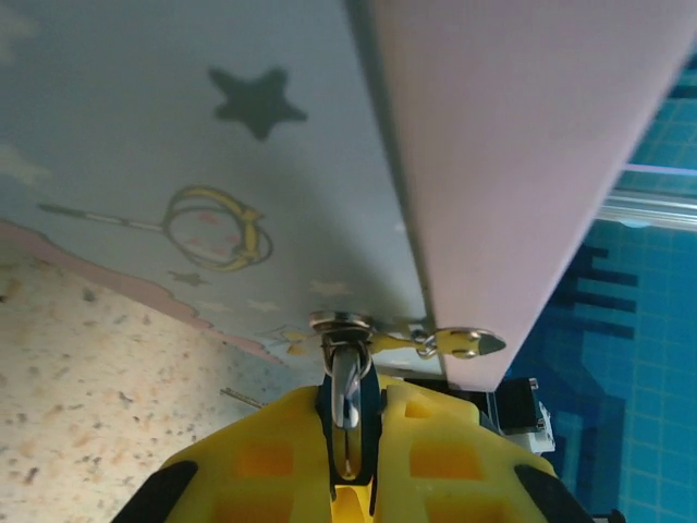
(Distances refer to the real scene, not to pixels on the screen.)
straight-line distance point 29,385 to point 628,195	801 millimeters
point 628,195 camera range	682 millimeters
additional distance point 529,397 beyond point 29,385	97 millimeters
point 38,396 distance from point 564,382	683 millimeters
